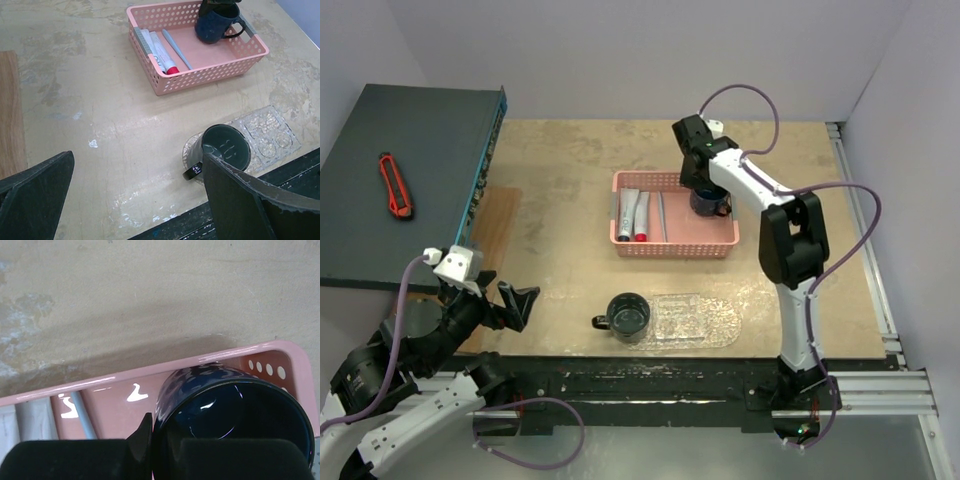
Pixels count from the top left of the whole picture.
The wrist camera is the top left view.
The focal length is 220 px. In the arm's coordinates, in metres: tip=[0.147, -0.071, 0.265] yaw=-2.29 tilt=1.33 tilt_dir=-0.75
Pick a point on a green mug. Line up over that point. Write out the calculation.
Green mug: pixel (225, 147)
Spot straight below the gripper: (119, 204)
Gap right in the picture ≈ 0.193 m
Gap up in the picture ≈ 0.101 m
Picture right, in the arm's axes = (cos(yaw), sin(yaw)) = (cos(-2.29), sin(-2.29)) = (-0.659, -0.752)
Picture up, in the arm's axes = (-sin(yaw), cos(yaw)) = (0.752, -0.659)
Move = gap right * picture right + gap up * picture up = 0.193 * (-0.659, -0.752) + 0.101 * (0.752, -0.659) = (-0.051, -0.212) m
New position = tip + move = (0.147, -0.071) + (-0.051, -0.212) = (0.096, -0.283) m
Distance to move = sqrt((-0.051)^2 + (-0.212)^2) = 0.218 m
Already lined up (within 0.02 m)? 0.218 >= 0.02, so no
